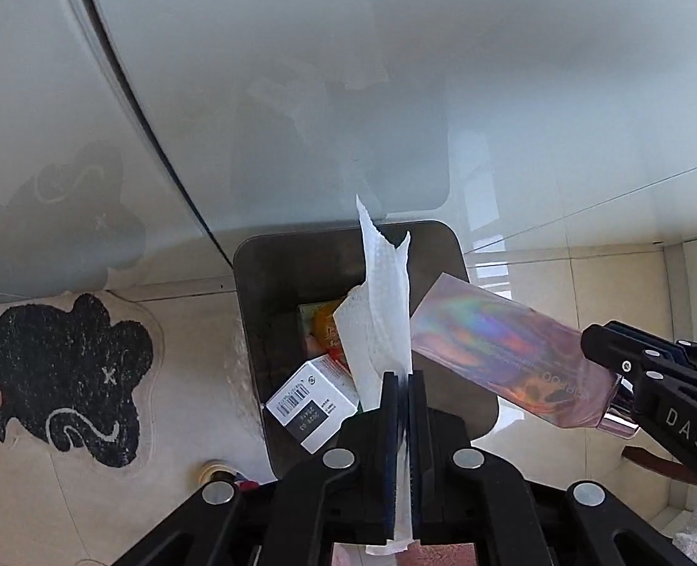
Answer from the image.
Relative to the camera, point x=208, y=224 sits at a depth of 28.6 centimeters.
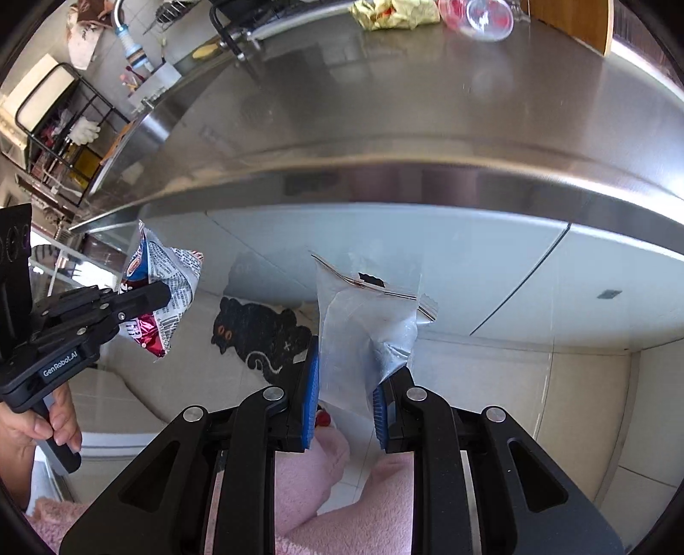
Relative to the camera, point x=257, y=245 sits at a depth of 35.7 centimeters.
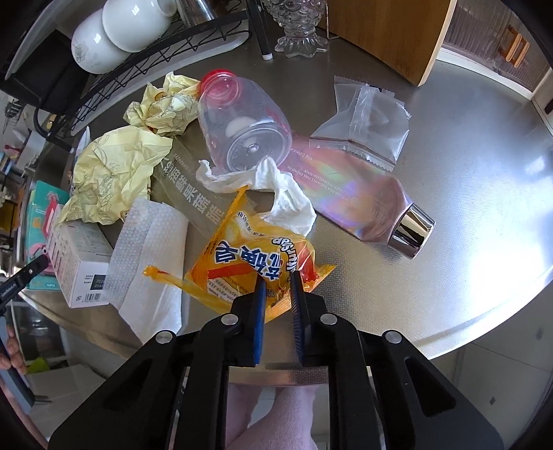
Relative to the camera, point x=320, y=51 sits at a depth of 18.5 centimeters.
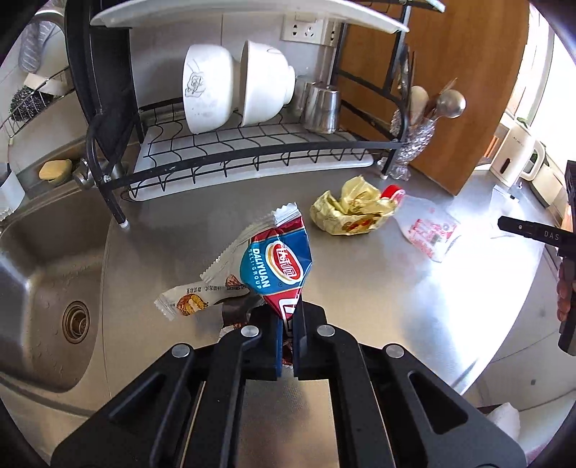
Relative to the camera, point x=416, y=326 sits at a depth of 19.2 centimeters.
